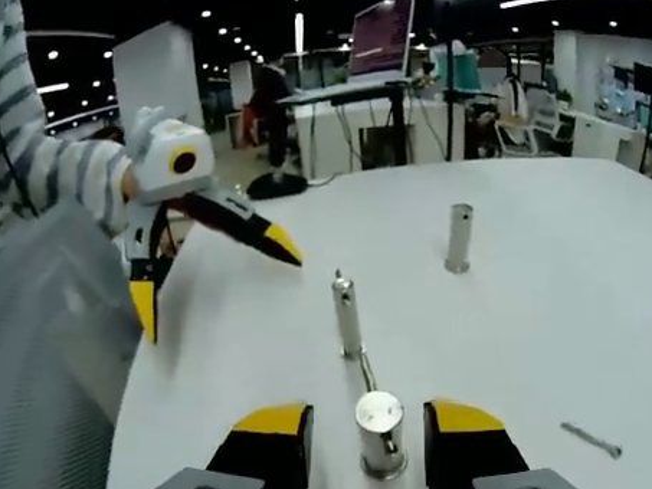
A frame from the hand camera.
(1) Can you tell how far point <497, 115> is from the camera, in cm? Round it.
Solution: Its depth is about 185 cm.
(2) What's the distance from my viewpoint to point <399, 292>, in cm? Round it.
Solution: Depth: 26 cm.
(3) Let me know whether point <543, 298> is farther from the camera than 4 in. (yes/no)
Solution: yes
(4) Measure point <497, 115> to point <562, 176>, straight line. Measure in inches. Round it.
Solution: It's about 69 in.
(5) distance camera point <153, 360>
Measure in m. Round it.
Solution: Looks like 0.23 m.
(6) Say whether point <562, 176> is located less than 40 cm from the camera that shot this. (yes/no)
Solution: no
